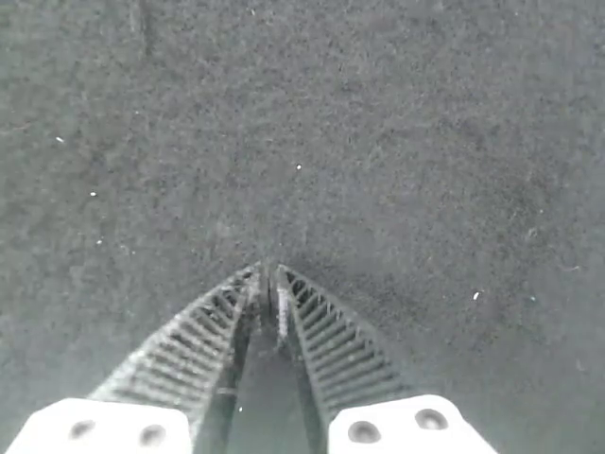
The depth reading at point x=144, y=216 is 136 millimetres.
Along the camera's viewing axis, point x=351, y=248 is 145 millimetres out.
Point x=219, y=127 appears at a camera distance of 141 millimetres.
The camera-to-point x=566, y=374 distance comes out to 154 millimetres.
